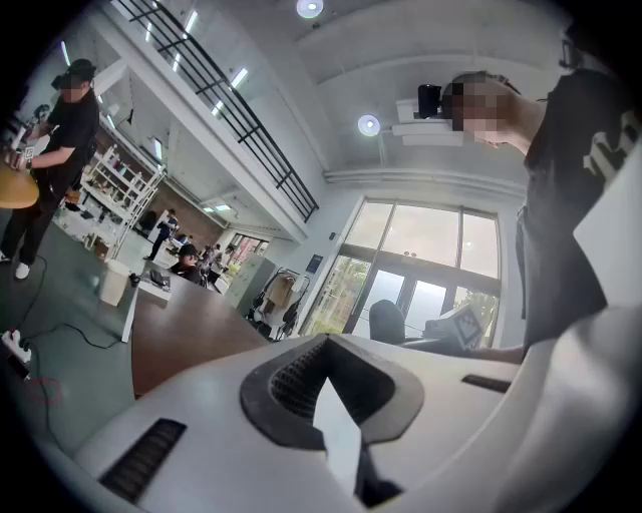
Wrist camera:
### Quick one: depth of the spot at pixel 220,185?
Approximately 3.55 m.

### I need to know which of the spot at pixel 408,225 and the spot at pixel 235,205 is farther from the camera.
The spot at pixel 235,205.

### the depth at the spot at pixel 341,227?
Approximately 3.76 m.

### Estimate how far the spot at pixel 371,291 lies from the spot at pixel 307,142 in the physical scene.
Approximately 4.16 m.

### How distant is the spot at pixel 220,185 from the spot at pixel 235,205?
Approximately 0.77 m.

